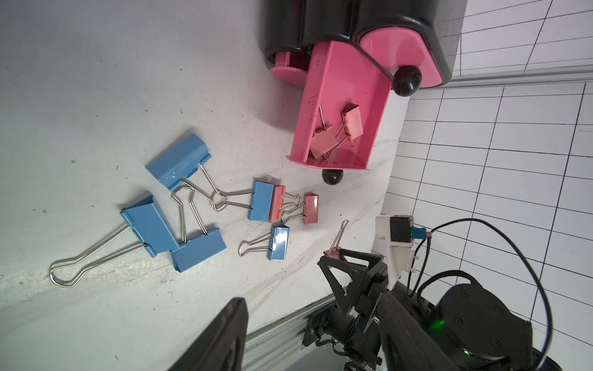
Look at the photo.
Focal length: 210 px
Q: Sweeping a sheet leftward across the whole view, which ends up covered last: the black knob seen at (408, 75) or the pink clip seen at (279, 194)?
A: the pink clip
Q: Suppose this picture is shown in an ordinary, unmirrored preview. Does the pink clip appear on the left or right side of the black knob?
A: left
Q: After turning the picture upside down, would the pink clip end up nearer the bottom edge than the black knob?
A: no
